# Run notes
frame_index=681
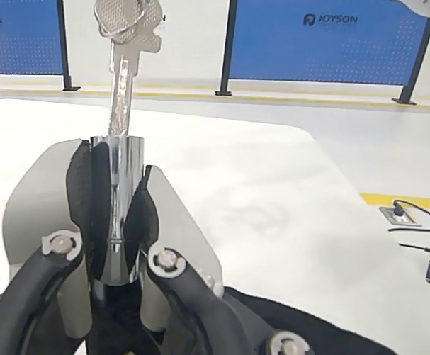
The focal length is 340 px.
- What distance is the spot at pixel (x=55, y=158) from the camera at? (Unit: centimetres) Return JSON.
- {"answer_cm": 10.1}
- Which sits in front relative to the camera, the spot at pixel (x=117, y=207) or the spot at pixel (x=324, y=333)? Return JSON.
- {"answer": "spot at pixel (x=117, y=207)"}
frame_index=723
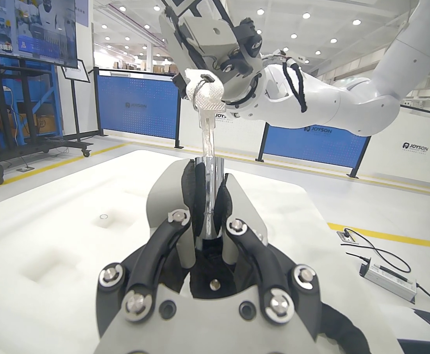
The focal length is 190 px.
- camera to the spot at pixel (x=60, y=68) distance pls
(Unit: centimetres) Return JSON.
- {"answer_cm": 234.4}
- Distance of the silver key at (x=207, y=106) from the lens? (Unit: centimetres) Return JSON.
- {"answer_cm": 11.6}
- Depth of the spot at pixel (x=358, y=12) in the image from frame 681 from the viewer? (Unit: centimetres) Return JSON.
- {"answer_cm": 285.9}
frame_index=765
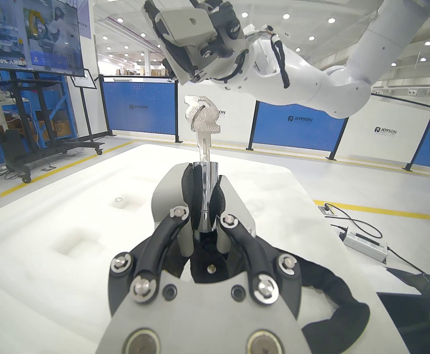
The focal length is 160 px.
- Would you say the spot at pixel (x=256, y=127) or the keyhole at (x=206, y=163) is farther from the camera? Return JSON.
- {"answer": "spot at pixel (x=256, y=127)"}
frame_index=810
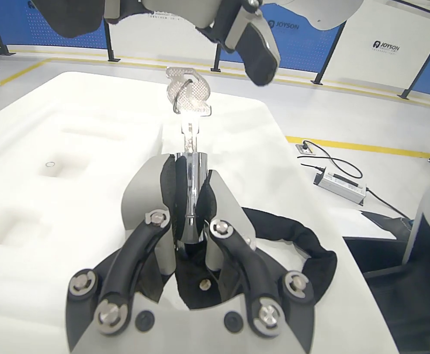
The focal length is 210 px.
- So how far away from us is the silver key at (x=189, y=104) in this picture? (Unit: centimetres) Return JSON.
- {"answer_cm": 12.1}
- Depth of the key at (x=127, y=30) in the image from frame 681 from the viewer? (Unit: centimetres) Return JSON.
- {"answer_cm": 11.6}
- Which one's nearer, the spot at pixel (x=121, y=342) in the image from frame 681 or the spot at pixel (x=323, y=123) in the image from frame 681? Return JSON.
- {"answer": "spot at pixel (x=121, y=342) in the image from frame 681"}
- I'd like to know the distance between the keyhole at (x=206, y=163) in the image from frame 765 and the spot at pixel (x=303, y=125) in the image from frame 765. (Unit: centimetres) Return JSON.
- {"answer_cm": 317.5}
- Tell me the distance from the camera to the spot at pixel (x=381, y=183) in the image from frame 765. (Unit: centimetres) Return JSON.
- {"answer_cm": 207.8}
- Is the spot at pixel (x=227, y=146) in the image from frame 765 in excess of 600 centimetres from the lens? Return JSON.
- {"answer": false}
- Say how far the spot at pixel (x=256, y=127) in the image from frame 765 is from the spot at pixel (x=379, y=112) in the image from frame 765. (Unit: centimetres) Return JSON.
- {"answer_cm": 210.6}
